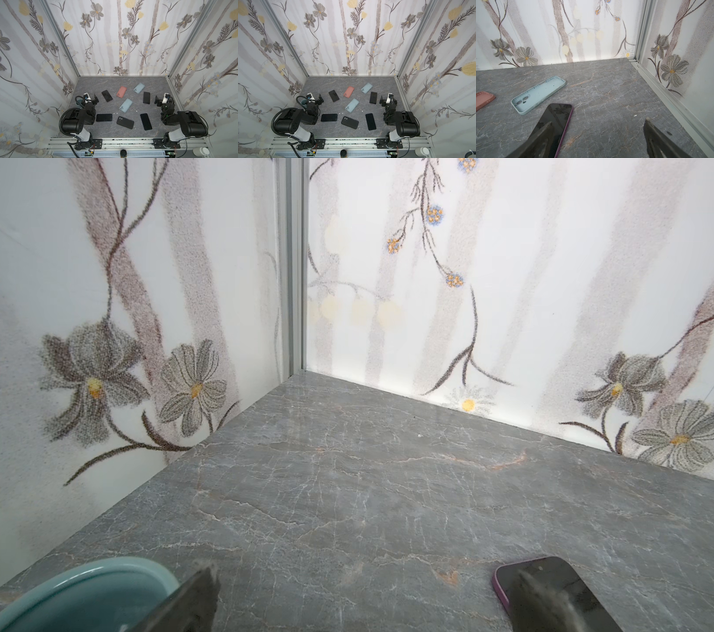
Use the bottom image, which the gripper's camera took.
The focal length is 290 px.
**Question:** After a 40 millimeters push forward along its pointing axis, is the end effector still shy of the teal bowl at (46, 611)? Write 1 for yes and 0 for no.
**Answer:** 0

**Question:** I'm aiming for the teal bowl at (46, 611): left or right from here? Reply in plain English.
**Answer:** Relative to the gripper, the teal bowl at (46, 611) is on the left.

